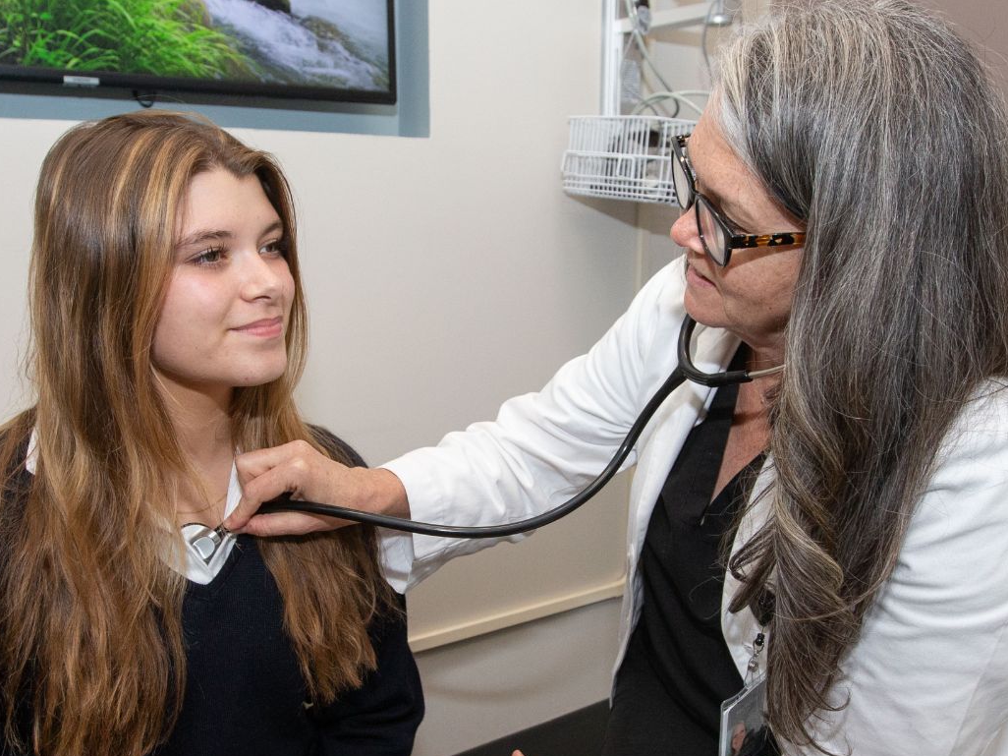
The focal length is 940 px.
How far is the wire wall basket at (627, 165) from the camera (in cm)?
159.2
